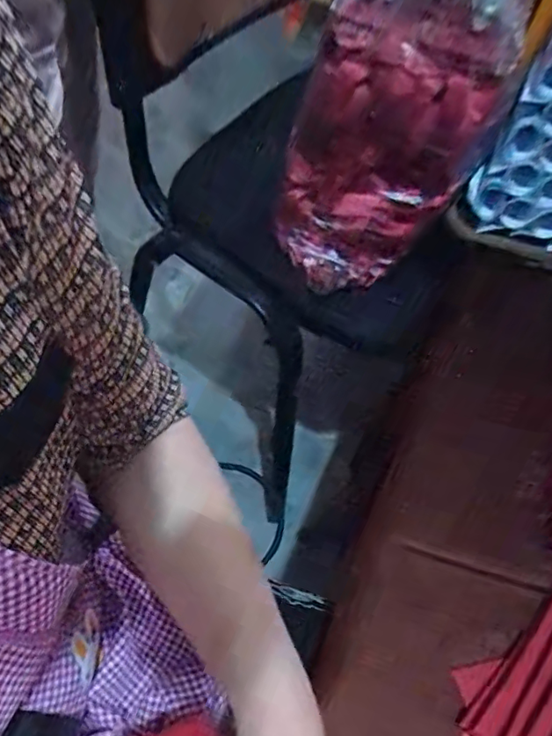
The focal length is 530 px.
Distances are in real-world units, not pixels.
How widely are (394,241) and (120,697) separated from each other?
20.62 inches

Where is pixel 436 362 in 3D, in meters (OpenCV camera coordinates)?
(0.171, 0.008, 0.676)

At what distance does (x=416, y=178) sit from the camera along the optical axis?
594 millimetres

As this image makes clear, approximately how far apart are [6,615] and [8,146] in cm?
19.8

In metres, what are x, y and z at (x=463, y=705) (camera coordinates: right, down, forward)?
(0.122, 0.221, 0.335)

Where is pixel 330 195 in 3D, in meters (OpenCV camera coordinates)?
(0.042, -0.156, 0.615)

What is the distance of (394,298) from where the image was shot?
673 millimetres

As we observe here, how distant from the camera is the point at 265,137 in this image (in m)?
0.68

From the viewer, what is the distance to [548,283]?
62.8 centimetres

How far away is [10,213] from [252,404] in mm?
583

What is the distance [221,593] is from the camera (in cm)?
27.1

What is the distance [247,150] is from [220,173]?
0.04 m

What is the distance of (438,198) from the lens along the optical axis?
60.8 centimetres

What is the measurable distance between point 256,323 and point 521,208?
0.27 m

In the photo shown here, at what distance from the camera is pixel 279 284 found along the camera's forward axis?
2.256 feet

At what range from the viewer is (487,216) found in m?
0.60

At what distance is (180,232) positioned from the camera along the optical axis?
76.4cm

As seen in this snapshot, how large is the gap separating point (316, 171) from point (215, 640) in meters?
0.48
